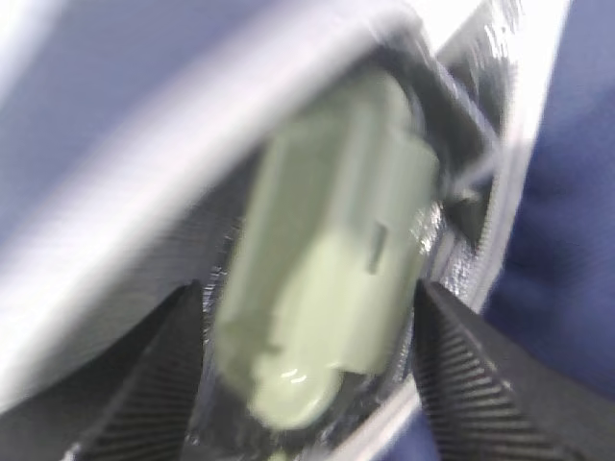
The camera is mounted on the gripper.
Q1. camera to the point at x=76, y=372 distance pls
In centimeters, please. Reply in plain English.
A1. The point at x=76, y=372 sits about 7.9 centimetres away.

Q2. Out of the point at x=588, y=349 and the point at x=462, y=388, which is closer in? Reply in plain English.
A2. The point at x=462, y=388 is in front.

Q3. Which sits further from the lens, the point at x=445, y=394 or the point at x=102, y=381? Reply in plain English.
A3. It would be the point at x=445, y=394.

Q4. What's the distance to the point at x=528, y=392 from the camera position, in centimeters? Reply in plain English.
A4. About 7.2 centimetres from the camera.

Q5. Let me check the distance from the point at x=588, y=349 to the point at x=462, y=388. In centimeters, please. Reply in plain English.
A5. Looks like 8.2 centimetres.

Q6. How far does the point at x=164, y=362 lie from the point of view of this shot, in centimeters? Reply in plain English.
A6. It's roughly 9.1 centimetres from the lens.

